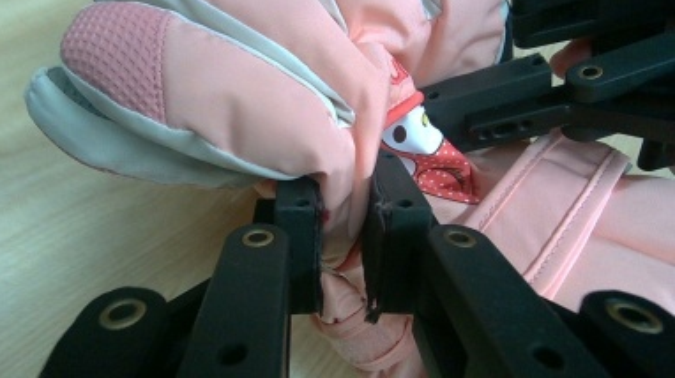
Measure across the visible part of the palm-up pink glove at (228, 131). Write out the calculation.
Physical size: about 9.5 cm
Opposite edges: (28, 99), (469, 170)
Size in pixels = sqrt((469 - 28)^2 + (170 - 99)^2) = 447 px
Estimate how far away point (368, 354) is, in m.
0.096
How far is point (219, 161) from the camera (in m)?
0.078
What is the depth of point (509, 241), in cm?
8.1
